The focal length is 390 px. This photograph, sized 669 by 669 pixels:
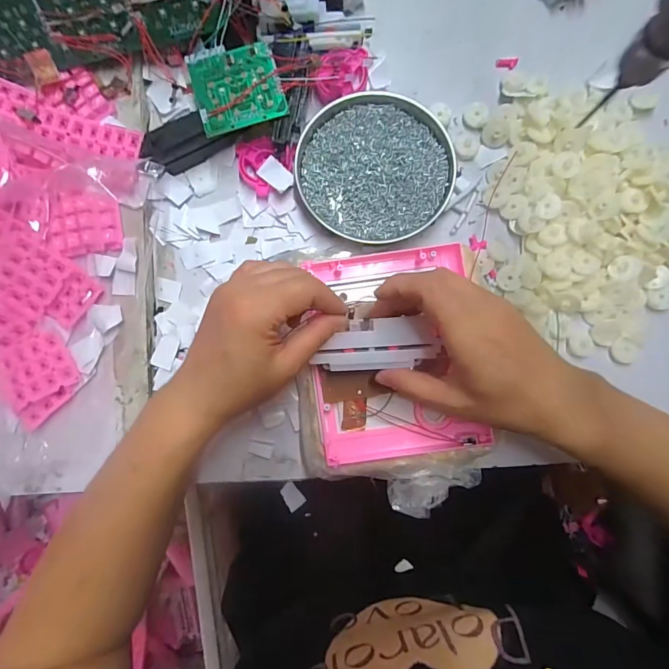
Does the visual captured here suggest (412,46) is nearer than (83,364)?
No

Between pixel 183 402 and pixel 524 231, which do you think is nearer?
pixel 183 402

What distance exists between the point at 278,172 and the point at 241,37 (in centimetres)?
12.5

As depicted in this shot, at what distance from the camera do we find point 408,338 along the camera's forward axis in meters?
0.28

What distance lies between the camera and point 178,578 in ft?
2.53

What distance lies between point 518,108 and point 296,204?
0.718 ft

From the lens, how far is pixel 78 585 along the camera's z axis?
9.29 inches

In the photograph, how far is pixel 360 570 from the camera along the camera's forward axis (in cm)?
39.5

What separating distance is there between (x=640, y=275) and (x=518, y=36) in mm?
251

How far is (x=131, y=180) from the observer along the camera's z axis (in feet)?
1.09

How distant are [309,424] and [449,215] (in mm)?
227

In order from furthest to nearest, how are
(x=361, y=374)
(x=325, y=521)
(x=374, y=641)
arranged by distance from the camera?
(x=325, y=521), (x=361, y=374), (x=374, y=641)

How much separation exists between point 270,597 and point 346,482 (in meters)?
0.13

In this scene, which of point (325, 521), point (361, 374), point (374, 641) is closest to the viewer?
point (374, 641)

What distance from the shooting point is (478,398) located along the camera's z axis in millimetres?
242

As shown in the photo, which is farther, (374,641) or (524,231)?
(524,231)

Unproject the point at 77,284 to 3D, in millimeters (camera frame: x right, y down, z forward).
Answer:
(-224, -44, 328)

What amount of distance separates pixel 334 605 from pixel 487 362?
0.31 metres

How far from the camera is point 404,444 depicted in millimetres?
321

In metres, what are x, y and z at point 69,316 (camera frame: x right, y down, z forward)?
(-0.232, -0.016, 0.329)

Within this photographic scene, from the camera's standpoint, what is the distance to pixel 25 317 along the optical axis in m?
0.32

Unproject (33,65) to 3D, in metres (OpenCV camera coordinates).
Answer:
(-0.266, -0.238, 0.330)

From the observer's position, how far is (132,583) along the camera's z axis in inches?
10.11
